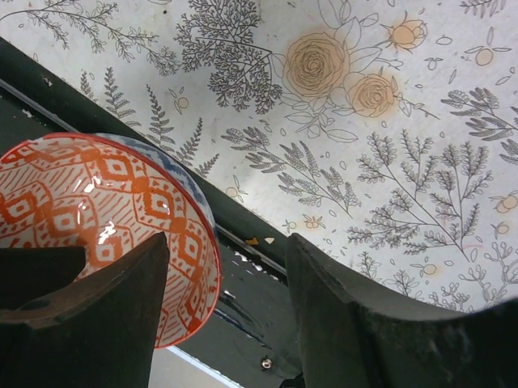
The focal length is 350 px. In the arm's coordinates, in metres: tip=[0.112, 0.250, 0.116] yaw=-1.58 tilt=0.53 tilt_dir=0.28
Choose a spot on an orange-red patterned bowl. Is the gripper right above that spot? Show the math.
Orange-red patterned bowl: pixel (77, 191)
Spot straight below the gripper: (253, 168)
Offset right in the image ≈ -0.087 m
Offset up in the image ≈ 0.006 m (as if seen from straight overhead; perspective puts the point's pixel below the landing spot)
Image right, in the arm's axes = (cos(yaw), sin(yaw)) = (cos(-1.58), sin(-1.58)) = (-0.009, -1.000)
Image up, in the arm's axes = (-sin(yaw), cos(yaw)) = (1.000, -0.009)
Move = offset right × image right + offset up × image up = -0.087 × (-0.009, -1.000) + 0.006 × (1.000, -0.009) = (0.007, 0.087) m
Goal = tip + move = (0.112, 0.250) + (0.007, 0.087) = (0.119, 0.337) m
Distance to move = √(0.007² + 0.087²) = 0.087 m
Lined up (within 0.02 m)? 0.087 ≥ 0.02, so no
